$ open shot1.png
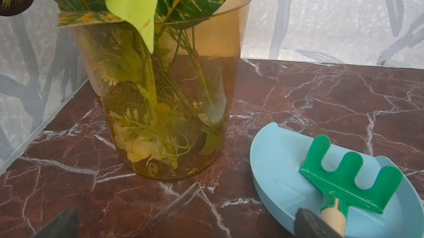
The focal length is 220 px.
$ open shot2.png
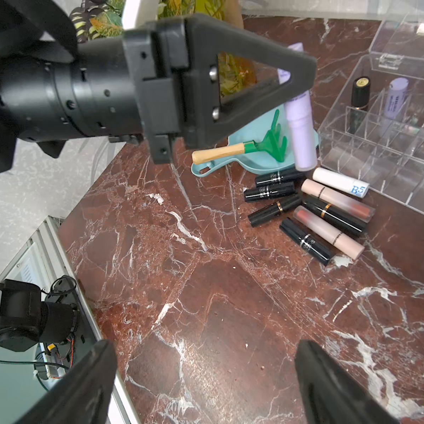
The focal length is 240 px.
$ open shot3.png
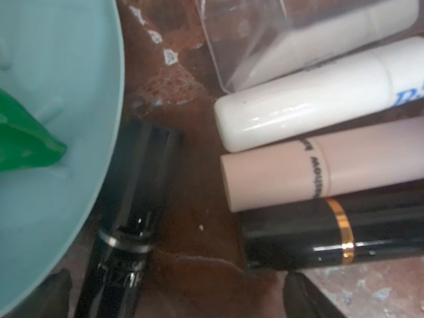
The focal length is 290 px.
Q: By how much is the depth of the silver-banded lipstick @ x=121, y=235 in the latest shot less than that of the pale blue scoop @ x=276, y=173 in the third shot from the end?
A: 14.9 centimeters.
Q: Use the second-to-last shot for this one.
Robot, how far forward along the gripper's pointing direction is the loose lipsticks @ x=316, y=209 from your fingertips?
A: Around 22.9 centimeters.
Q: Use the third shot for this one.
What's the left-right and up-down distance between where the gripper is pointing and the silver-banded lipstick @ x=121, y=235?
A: Left by 1.7 centimeters; up by 1.8 centimeters.
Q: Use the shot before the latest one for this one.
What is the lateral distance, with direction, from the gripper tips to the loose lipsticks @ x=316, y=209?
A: Right by 15.0 centimeters.
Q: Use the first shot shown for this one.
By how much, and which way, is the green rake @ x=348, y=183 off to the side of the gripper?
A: Right by 15.8 centimeters.
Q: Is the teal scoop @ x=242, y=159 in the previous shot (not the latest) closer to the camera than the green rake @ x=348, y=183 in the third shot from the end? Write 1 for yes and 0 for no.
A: 0
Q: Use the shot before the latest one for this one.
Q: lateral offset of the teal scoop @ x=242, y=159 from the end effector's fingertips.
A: Right by 6.2 centimeters.
